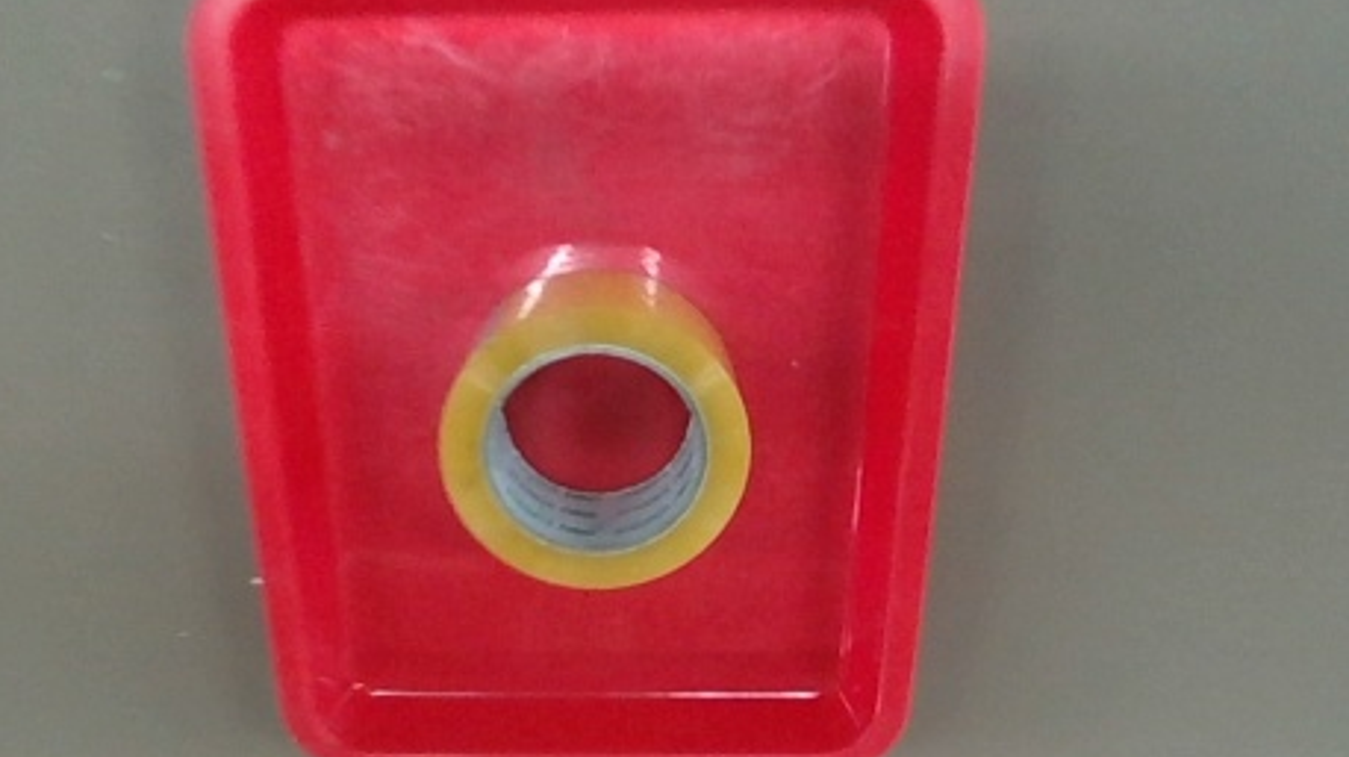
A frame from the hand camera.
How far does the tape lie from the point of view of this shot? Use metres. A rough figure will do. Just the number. 0.43
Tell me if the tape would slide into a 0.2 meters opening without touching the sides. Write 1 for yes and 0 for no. 1
